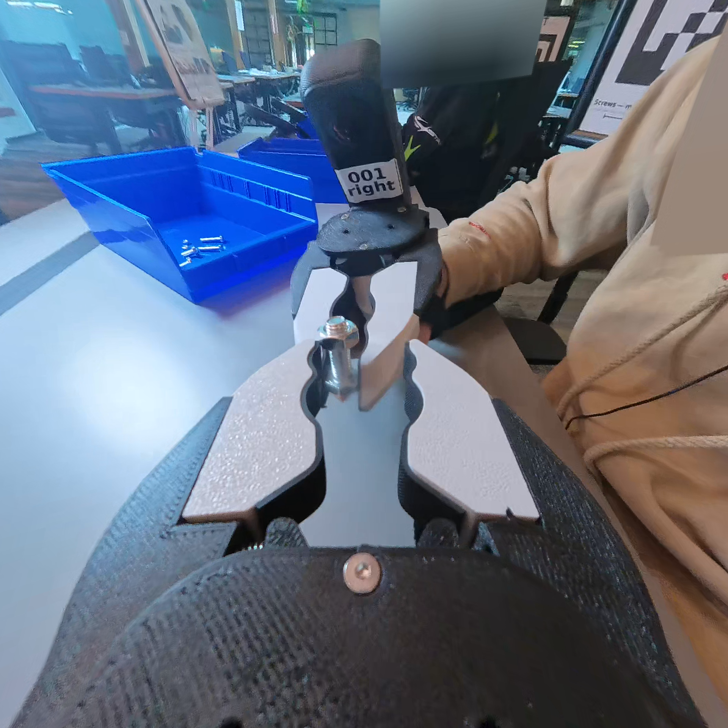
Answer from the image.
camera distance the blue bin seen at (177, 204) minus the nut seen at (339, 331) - 405 millimeters
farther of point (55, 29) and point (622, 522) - Point (55, 29)
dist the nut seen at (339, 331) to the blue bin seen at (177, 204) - 579 millimeters
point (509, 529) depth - 60 millimeters
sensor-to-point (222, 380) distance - 281 millimeters
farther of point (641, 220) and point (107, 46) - Point (107, 46)
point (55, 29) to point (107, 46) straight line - 560 millimeters
